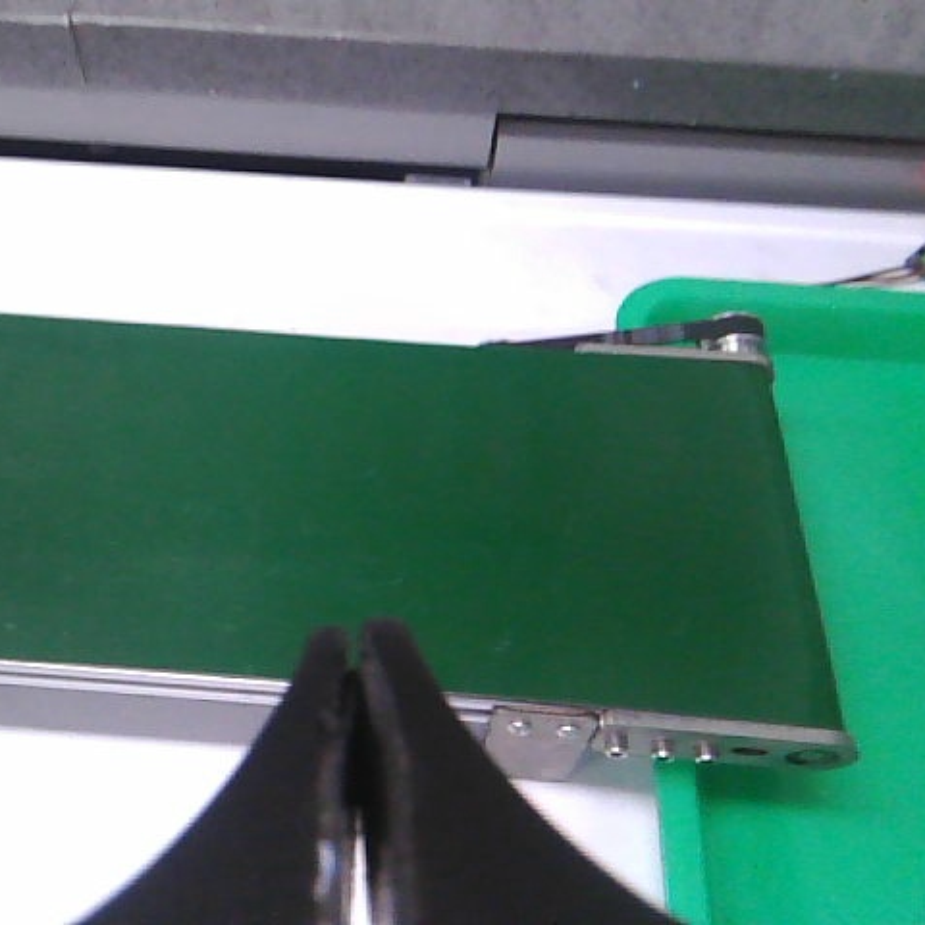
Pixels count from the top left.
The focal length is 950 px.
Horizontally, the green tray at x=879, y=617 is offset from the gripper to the right.
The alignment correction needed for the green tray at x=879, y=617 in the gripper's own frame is 21.3 cm right and 13.5 cm down.
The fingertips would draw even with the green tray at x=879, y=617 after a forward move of 24.7 cm.
